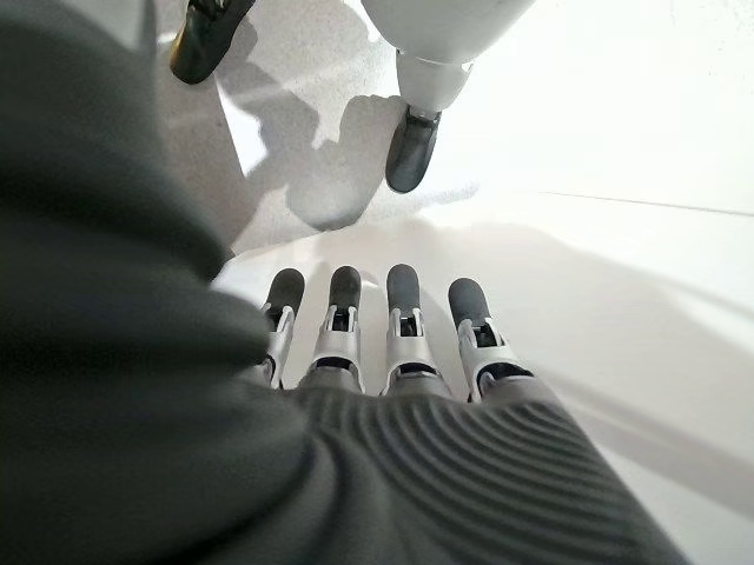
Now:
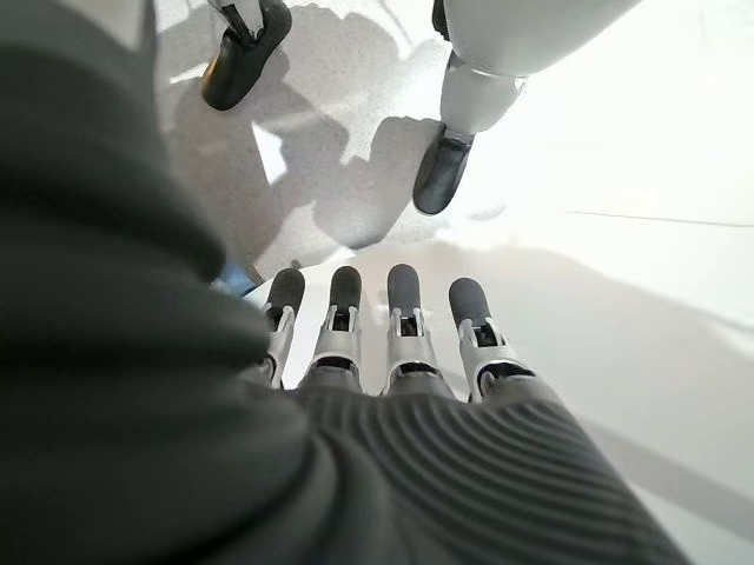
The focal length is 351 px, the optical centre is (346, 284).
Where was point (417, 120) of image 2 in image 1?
[384, 98]
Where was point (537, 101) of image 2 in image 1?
[508, 78]
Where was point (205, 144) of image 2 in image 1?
[174, 117]
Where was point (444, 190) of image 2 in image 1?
[416, 167]
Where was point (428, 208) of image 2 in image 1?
[401, 187]
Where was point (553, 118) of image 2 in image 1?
[523, 95]
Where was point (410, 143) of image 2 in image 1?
[380, 119]
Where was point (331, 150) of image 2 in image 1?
[302, 125]
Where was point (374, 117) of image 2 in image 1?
[344, 91]
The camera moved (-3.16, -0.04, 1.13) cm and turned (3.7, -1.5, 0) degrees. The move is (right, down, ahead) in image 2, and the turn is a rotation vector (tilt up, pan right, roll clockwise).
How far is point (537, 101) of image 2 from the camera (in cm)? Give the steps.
In image 1: (508, 78)
Lens distortion: small
Corrected for the turn = (508, 78) rotated by (-3.7, 1.5, 0) degrees = (513, 105)
Shift in x = 513 − 537 = -24 px
Pixels from centre = 513 − 346 = 167 px
Depth = (focal length × move right − pixels from centre × move ahead) / shift = (351 × (-3.16) − 167 × 1.13) / (-24) = (-1109.16 − 188.71) / (-24) = -1297.87 / (-24) = 54.1 cm
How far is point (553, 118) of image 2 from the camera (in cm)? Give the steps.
In image 1: (523, 95)
Lens distortion: small
Corrected for the turn = (523, 95) rotated by (-3.7, 1.5, 0) degrees = (529, 121)
Shift in x = 529 − 553 = -24 px
Pixels from centre = 529 − 346 = 183 px
Depth = (focal length × move right − pixels from centre × move ahead) / shift = (351 × (-3.16) − 183 × 1.13) / (-24) = (-1109.16 − 206.79) / (-24) = -1315.95 / (-24) = 54.8 cm
